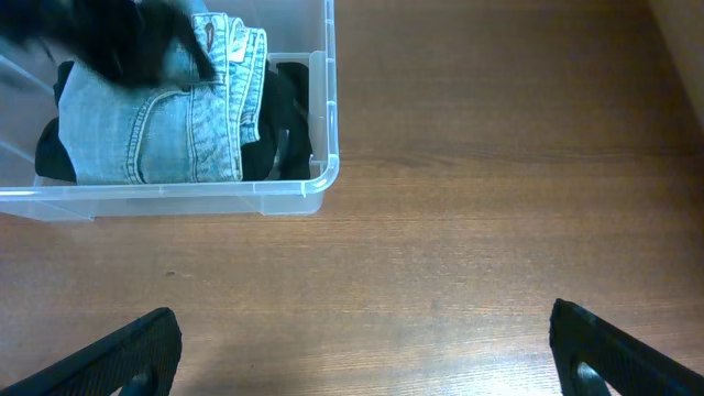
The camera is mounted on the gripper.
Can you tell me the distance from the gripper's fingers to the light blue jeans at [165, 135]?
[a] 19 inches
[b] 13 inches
[b]
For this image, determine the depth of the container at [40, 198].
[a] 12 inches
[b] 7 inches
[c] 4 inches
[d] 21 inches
[a]
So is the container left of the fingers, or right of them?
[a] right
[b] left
[b]
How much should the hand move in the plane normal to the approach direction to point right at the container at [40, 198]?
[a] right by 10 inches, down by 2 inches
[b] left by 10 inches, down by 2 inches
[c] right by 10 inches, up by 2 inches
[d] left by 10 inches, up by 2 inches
[b]
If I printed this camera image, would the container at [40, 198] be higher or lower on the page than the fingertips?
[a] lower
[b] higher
[b]
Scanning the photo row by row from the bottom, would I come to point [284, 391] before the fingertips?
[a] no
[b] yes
[b]
